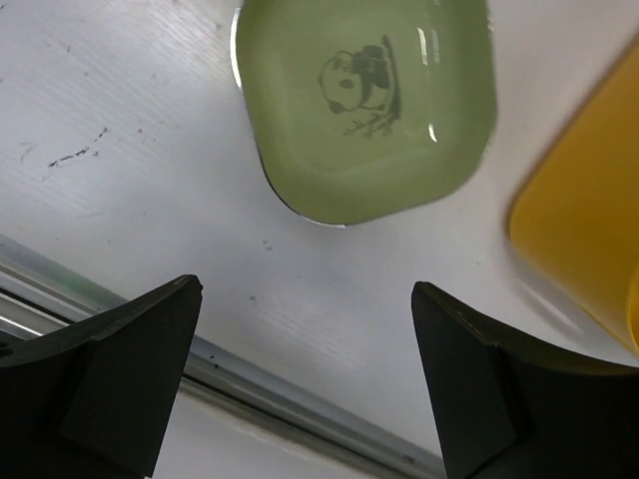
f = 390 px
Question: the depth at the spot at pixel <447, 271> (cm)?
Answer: ~29.9cm

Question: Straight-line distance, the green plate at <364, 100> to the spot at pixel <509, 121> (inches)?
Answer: ~4.2in

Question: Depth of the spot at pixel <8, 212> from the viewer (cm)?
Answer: ~22.5cm

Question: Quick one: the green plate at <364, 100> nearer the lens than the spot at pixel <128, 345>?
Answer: no

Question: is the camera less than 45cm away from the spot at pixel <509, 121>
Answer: yes

